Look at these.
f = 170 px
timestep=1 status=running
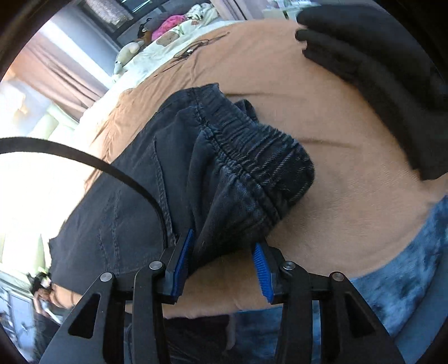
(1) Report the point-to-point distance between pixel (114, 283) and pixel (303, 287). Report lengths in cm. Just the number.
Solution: 8.5
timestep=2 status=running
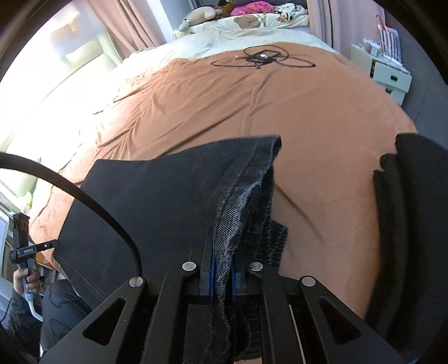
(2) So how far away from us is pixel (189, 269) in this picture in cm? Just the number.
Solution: 7.6
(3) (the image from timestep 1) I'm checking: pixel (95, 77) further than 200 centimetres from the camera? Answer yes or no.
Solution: no
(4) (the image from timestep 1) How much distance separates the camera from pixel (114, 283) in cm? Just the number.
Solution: 6.4
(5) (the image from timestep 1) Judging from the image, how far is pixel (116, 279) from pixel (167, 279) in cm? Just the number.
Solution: 2.8
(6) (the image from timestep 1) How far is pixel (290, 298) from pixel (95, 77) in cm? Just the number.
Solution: 192.0
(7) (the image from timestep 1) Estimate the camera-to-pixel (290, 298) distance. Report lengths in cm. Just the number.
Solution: 5.6
